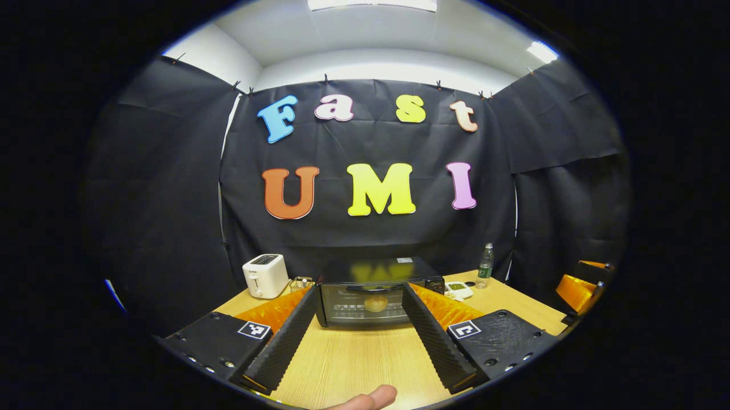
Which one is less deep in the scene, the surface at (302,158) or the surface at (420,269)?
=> surface at (420,269)
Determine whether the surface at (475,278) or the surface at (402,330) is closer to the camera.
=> surface at (402,330)
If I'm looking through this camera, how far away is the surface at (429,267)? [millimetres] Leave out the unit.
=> 447
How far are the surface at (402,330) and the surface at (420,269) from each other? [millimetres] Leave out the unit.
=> 201
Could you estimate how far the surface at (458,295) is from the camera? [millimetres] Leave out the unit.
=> 481
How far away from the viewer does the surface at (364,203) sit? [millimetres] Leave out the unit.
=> 826
